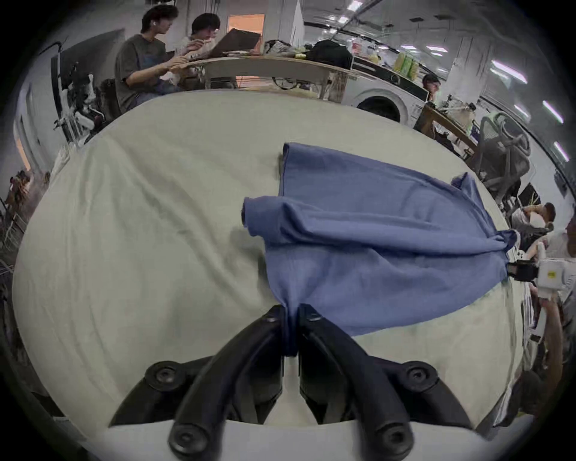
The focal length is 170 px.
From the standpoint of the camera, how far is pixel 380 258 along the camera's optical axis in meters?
0.147

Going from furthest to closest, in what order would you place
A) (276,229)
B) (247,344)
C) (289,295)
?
(276,229), (289,295), (247,344)

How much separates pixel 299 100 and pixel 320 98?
56.3cm

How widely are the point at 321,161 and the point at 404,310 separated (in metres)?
0.201

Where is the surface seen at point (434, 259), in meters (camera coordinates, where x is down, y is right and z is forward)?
(0.036, 0.180, 0.159)

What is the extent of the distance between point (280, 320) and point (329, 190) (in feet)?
0.521

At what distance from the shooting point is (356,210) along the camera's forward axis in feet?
0.605

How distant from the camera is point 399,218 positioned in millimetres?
166

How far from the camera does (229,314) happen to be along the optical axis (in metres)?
0.122

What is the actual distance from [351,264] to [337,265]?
0.013m

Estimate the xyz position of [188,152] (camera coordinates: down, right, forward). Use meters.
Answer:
(-0.127, -0.161, 0.227)

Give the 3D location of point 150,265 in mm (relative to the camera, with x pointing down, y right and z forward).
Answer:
(33, -133, 128)

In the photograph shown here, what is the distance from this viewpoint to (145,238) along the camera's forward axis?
5.52 inches

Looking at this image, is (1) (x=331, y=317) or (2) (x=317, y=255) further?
(2) (x=317, y=255)

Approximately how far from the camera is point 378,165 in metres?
0.244

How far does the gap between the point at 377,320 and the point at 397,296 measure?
0.109ft

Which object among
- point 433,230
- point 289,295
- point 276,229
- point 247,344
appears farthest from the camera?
point 433,230

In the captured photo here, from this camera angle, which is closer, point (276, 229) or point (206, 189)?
point (276, 229)

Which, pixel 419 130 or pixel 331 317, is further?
pixel 419 130

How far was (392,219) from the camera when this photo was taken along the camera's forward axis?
0.165 meters

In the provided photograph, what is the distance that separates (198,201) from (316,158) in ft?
0.517

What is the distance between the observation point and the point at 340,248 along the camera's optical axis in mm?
152

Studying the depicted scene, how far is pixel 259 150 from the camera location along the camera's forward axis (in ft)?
0.814
